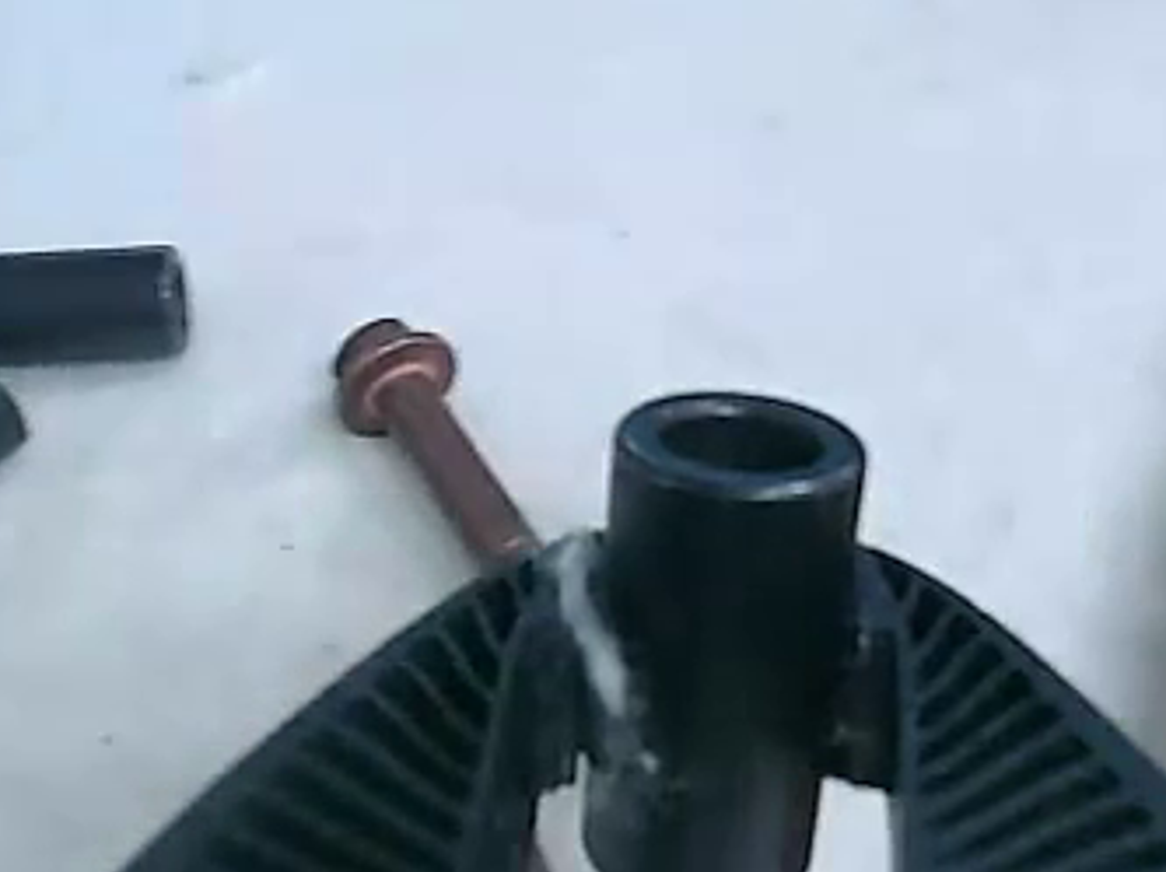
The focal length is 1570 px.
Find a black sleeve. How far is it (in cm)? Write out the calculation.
Location: (733, 506)
Edge pixels: (590, 649), (852, 659)
Apparent size = sqrt((852 - 590)**2 + (659 - 649)**2) = 262 px
True size ~ 2.1 cm
Depth = focal length * true size / apparent size = 1570 * 2.1 / 262 = 12.6 cm
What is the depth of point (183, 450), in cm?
24.5
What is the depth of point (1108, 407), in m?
0.268
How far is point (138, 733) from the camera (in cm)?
21.2
